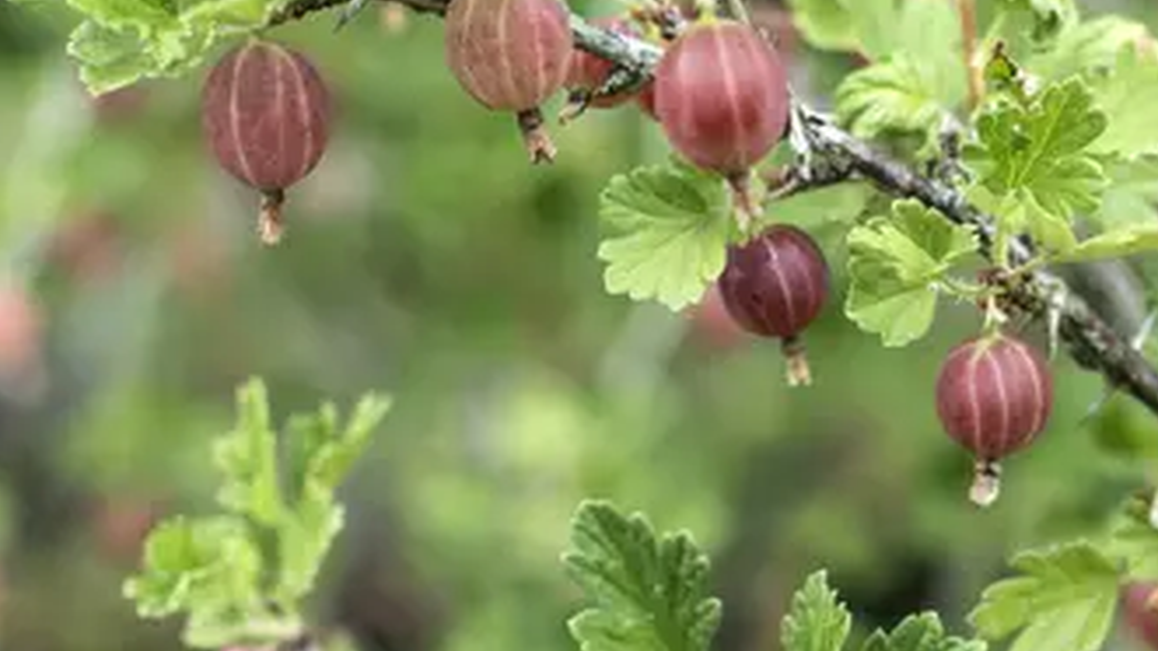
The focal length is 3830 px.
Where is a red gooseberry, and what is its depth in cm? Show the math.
Position in the image: (267, 124)
Endpoints: (260, 43), (278, 239)
Apparent size = sqrt((278 - 260)**2 + (239 - 43)**2) = 197 px
True size ~ 2.5 cm
Distance from the camera = focal length * true size / apparent size = 3830 * 2.5 / 197 = 48.6 cm
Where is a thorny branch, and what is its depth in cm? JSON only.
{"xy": [806, 127], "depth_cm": 49.6}
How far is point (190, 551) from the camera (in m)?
0.567
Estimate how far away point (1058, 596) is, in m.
0.530
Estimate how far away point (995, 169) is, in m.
0.491
